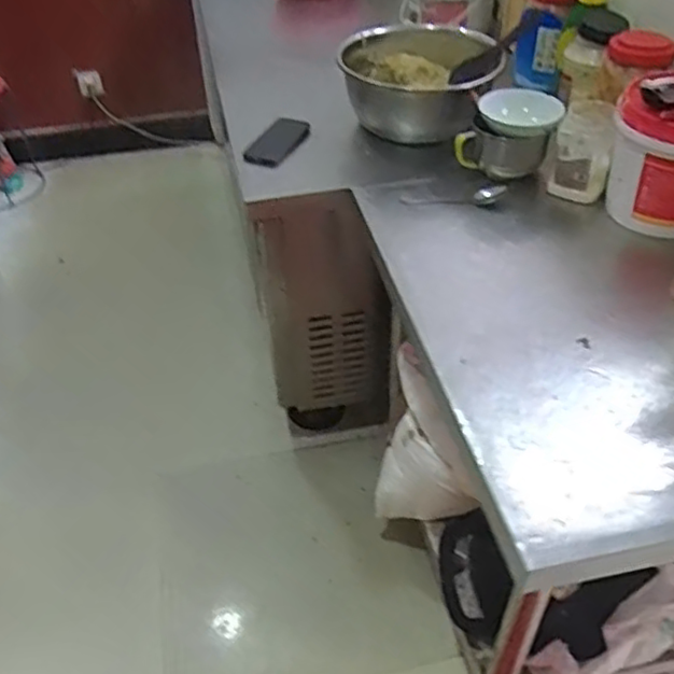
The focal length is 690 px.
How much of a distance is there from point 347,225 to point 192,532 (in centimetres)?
91.7

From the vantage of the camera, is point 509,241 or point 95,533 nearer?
point 509,241

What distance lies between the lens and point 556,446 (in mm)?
807

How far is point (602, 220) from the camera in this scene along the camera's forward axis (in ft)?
4.00

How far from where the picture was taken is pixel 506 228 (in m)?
1.20

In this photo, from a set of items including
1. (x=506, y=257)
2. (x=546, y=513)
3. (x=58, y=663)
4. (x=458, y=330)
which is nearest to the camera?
(x=546, y=513)

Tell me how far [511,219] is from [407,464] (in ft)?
1.70

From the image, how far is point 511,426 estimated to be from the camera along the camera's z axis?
0.83 metres

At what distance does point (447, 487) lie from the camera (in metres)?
1.32

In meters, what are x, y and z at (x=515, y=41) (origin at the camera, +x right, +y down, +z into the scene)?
(0.390, -0.646, 1.499)

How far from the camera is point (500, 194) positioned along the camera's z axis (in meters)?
1.19

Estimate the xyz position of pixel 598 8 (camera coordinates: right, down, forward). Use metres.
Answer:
(0.512, -0.644, 1.343)

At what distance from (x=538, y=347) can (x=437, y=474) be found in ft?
1.53

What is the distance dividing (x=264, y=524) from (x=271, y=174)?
0.92 metres

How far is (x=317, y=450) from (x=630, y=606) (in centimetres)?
89.1

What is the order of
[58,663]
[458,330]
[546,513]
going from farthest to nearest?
[58,663], [458,330], [546,513]

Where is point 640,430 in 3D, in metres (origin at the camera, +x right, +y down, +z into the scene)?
(0.365, 0.112, 0.827)

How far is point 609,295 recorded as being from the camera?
1.04 meters

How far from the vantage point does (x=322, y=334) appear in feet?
5.04

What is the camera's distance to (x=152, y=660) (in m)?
1.53

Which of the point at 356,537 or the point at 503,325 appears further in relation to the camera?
the point at 356,537

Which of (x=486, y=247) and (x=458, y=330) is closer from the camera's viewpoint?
(x=458, y=330)

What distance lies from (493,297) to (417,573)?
0.83m
